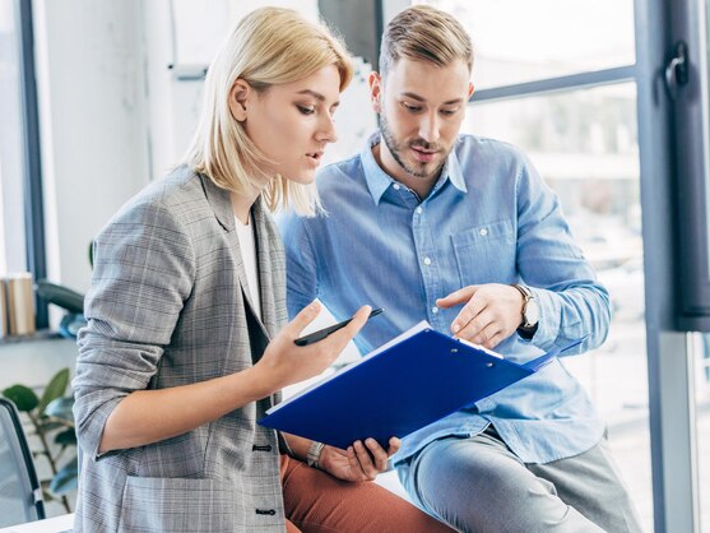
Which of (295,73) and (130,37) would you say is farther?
(130,37)

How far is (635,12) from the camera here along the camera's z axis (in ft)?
6.61

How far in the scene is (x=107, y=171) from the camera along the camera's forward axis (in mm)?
3080

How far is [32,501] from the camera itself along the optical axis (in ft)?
5.99

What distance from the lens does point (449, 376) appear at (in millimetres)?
1160

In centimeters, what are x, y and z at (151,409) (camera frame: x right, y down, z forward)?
(-25, 18, 111)

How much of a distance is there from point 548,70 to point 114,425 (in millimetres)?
1644

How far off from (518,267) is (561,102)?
82 cm

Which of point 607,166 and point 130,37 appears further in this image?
point 130,37

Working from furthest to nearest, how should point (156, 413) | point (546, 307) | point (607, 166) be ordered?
point (607, 166)
point (546, 307)
point (156, 413)

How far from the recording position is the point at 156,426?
1111mm

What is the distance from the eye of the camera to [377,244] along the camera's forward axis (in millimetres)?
1596

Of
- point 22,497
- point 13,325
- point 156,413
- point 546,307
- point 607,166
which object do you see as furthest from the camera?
point 13,325

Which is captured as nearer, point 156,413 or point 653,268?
point 156,413

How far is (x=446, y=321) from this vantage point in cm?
156

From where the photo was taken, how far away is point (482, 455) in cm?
140

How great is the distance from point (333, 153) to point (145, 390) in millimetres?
1616

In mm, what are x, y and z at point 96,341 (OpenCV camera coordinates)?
(-328, 95, 1127)

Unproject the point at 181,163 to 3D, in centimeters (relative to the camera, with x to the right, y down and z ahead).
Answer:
(-26, -15, 131)

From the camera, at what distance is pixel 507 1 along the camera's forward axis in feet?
8.18

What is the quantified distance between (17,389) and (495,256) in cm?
176

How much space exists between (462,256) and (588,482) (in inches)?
17.7

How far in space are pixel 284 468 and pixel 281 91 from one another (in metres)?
0.60
